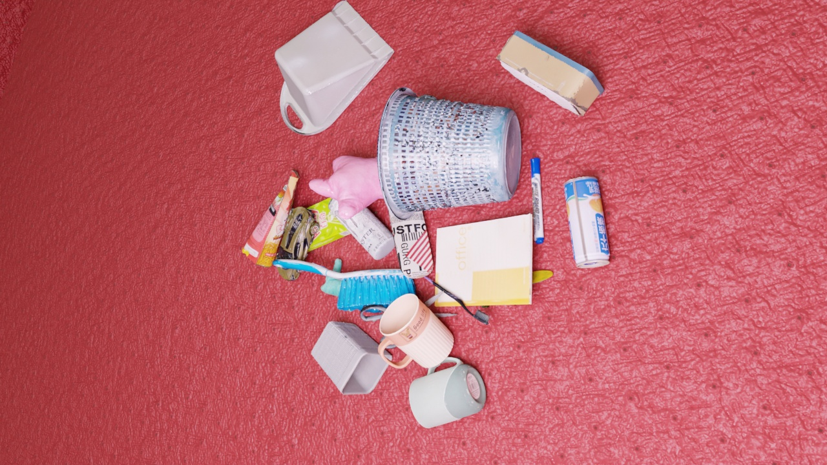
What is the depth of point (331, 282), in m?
1.164
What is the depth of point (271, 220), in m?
1.236
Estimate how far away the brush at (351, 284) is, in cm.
113.1
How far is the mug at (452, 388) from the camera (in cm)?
98.7
